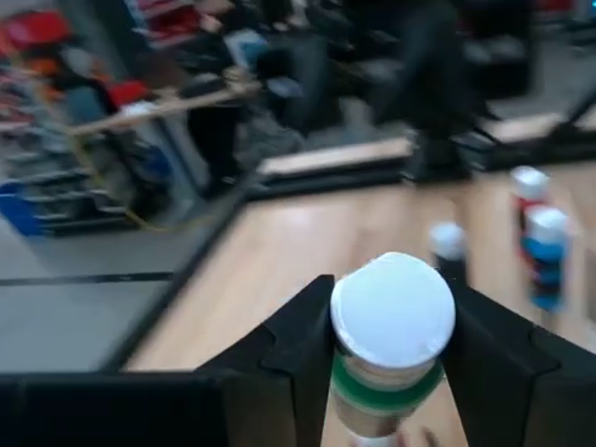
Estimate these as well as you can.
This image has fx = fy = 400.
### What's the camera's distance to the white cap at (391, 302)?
3.4 in from the camera.

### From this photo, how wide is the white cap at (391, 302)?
Probably around 1.0 in.

